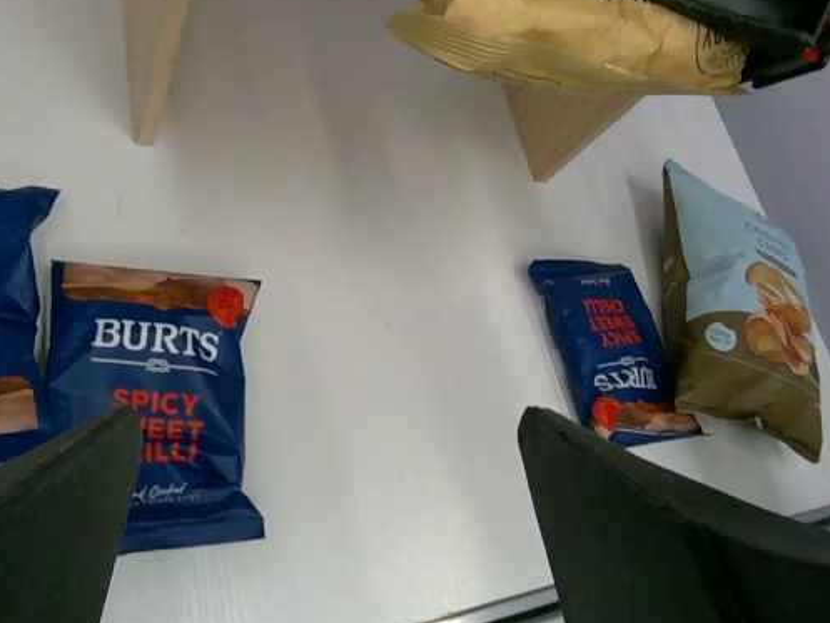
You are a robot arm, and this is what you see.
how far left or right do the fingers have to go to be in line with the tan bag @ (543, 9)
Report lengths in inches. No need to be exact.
Right by 4 in.
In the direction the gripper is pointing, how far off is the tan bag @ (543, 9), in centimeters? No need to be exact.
22 cm.
